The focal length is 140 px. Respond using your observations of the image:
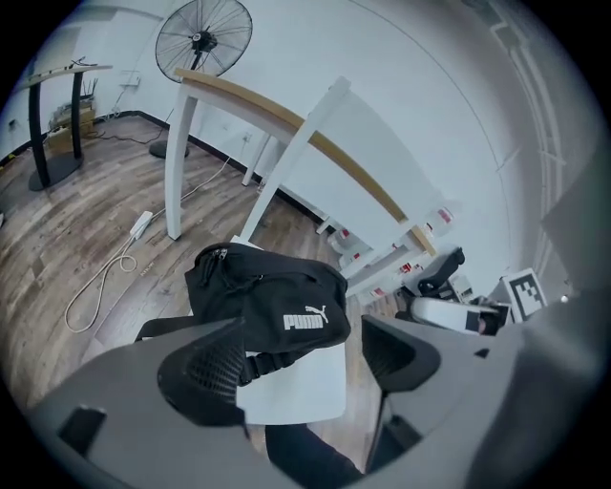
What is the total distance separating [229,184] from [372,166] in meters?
1.363

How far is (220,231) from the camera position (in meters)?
0.874

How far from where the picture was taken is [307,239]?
1.415 meters

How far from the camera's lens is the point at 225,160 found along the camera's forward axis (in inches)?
56.09

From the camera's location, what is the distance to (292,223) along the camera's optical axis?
1.431 meters

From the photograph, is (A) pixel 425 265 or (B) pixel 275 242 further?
(A) pixel 425 265

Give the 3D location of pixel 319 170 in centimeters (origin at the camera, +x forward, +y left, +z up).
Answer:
(27.9, -3.0, 15.6)

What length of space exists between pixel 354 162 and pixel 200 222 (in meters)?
0.966

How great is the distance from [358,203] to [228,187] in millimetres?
1286

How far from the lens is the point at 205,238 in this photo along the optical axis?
782 millimetres

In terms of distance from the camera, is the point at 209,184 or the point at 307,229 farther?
the point at 307,229

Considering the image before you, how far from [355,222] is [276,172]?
0.731 ft

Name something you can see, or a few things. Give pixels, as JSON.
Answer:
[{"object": "standing fan", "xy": [204, 43]}, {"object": "bag", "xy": [271, 296]}]

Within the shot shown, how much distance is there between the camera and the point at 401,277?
1.095 m

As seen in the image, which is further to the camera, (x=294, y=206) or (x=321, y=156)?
(x=294, y=206)

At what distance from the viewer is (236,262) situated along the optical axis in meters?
0.230

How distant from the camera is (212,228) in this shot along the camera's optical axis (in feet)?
2.791

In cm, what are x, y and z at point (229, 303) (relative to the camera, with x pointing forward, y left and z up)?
(21.2, 12.4, -9.5)
